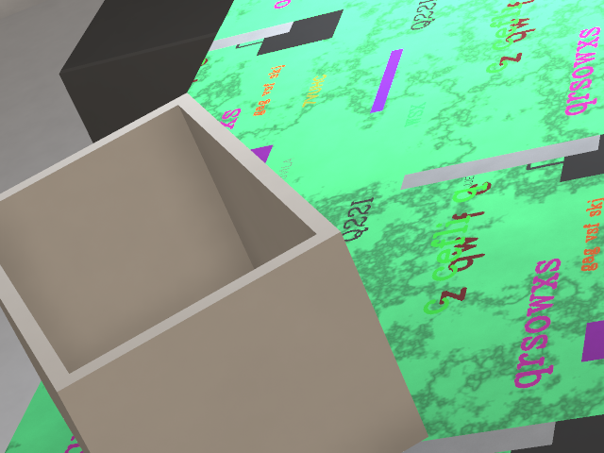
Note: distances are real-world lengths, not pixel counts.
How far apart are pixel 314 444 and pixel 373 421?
0.139 ft

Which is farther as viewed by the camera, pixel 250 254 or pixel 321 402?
pixel 250 254

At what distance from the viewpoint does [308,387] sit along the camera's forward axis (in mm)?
1187

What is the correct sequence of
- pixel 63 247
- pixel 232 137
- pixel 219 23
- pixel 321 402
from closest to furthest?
pixel 321 402
pixel 232 137
pixel 63 247
pixel 219 23

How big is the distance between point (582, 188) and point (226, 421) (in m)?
0.39

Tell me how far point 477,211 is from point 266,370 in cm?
33.8

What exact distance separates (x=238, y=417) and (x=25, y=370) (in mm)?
2106

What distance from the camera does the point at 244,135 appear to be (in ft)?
5.62

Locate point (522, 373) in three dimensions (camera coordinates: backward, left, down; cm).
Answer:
(-125.7, -14.9, 9.9)

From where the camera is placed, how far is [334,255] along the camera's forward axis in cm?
115.9

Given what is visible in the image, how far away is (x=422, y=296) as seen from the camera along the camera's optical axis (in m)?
1.38

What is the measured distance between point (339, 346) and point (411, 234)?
290 mm

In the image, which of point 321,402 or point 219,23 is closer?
point 321,402

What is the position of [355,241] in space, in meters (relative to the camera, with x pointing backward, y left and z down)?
(-1.482, -0.042, 0.012)

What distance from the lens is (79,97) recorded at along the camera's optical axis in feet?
10.23

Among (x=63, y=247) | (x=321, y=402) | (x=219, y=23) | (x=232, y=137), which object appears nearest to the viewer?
(x=321, y=402)

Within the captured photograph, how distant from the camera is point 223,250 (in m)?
1.46

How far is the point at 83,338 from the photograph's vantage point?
1.44 metres

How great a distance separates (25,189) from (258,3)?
639mm

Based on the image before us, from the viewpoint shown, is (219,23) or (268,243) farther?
(219,23)

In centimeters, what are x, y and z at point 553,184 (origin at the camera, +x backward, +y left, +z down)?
(-144.3, -19.5, -3.3)

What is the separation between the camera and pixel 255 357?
3.819 feet

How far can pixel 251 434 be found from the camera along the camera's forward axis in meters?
1.18
